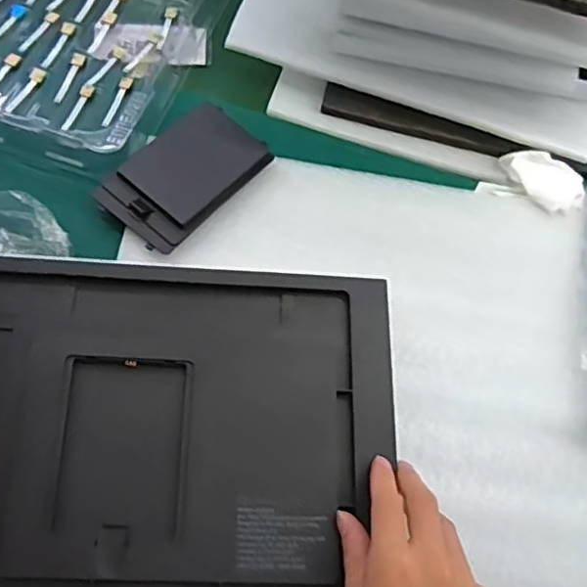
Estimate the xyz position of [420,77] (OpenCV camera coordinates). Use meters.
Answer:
(0.110, -0.187, 0.567)

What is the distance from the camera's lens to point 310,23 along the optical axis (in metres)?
0.553

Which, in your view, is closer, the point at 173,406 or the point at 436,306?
the point at 173,406

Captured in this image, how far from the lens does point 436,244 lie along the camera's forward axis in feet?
1.709

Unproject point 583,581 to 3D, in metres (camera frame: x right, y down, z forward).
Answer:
(0.191, 0.191, 0.405)

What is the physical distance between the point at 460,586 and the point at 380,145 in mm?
376

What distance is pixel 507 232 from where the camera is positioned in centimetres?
52.8

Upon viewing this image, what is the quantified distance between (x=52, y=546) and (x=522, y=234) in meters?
0.425

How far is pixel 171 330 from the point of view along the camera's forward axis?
16.51 inches

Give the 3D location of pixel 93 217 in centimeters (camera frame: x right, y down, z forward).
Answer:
(-15.9, -5.9, 48.9)

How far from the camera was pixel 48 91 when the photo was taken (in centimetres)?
54.5

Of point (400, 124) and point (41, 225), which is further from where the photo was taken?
point (400, 124)

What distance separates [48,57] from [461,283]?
1.358 feet

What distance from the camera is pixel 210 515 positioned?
1.207 ft

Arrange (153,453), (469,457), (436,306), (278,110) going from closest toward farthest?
(153,453)
(469,457)
(436,306)
(278,110)

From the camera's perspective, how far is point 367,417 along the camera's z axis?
1.341 ft

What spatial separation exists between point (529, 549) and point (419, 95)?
383 mm

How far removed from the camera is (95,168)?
50.0cm

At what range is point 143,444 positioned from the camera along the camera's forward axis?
1.266ft

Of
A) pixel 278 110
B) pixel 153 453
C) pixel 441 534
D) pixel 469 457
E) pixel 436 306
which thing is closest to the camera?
pixel 441 534

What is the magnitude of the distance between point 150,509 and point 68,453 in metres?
0.063

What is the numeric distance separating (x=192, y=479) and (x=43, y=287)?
170mm
